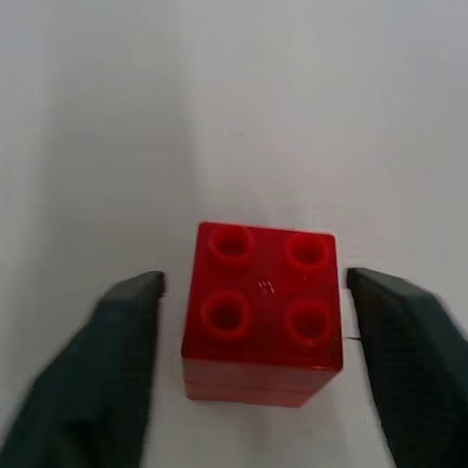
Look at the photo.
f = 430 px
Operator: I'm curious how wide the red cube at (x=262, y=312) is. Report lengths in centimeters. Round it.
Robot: 3 cm
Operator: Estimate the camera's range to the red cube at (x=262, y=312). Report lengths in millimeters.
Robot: 88 mm
